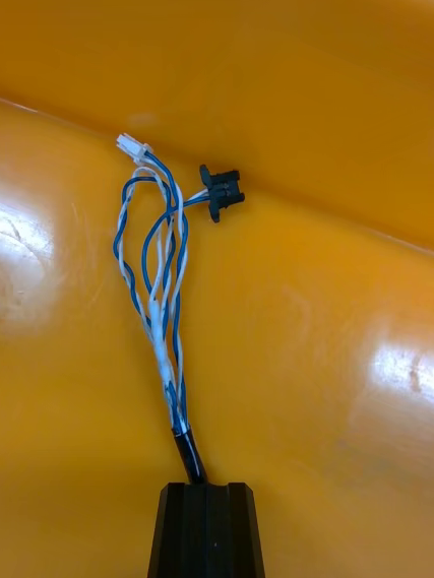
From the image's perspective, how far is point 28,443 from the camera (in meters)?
0.10

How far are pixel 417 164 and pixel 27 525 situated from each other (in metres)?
0.13

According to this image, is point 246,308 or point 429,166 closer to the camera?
point 429,166

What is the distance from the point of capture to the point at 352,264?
0.376 ft

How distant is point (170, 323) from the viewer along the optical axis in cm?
11.0

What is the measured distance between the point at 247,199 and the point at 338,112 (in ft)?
0.13

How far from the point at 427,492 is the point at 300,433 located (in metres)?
0.04

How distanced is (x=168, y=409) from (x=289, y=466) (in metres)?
0.04

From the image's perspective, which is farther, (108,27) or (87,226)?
(87,226)

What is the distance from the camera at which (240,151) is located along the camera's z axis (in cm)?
10.2

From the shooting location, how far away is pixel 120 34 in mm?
78

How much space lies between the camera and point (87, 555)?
0.10 m

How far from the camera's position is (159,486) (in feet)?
0.34

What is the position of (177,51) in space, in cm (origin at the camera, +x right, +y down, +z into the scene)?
(-0.8, -4.6, 7.8)

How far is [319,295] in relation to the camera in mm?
113

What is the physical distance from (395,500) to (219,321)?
0.07 meters

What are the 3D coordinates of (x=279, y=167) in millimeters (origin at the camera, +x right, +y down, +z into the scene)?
(16, -31, 103)

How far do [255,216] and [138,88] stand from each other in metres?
0.04

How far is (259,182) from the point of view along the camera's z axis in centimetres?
11.2

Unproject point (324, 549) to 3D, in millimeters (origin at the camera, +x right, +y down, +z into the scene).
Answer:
(29, 70, 105)

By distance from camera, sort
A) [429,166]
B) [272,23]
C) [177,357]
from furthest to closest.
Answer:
[177,357] > [429,166] > [272,23]

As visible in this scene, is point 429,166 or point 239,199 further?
point 239,199

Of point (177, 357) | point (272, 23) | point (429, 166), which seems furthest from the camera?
point (177, 357)
